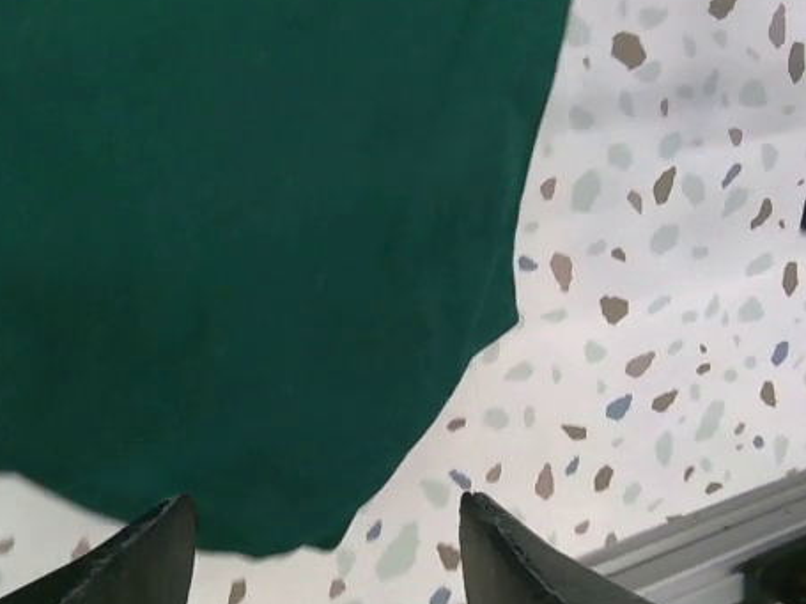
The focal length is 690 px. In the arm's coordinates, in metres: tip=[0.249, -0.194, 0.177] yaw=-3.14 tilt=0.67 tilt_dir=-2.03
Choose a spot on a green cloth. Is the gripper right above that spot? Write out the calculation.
Green cloth: at (153, 229)
Spot straight below the gripper: (214, 355)
Offset right in the image ≈ -0.023 m
Offset up in the image ≈ 0.053 m
Image right, in the arm's axes = (cos(yaw), sin(yaw)) = (cos(-3.14), sin(-3.14)) = (-1.000, -0.002)
Image up, in the arm's axes = (-sin(yaw), cos(yaw)) = (0.002, -1.000)
Move = offset right × image right + offset up × image up = -0.023 × (-1.000, -0.002) + 0.053 × (0.002, -1.000) = (0.023, -0.053) m
Goal = tip + move = (0.249, -0.194) + (0.023, -0.053) = (0.272, -0.247) m
Distance to move = √(0.023² + (-0.053)²) = 0.058 m
Lined up (within 0.02 m)? 0.058 ≥ 0.02, so no
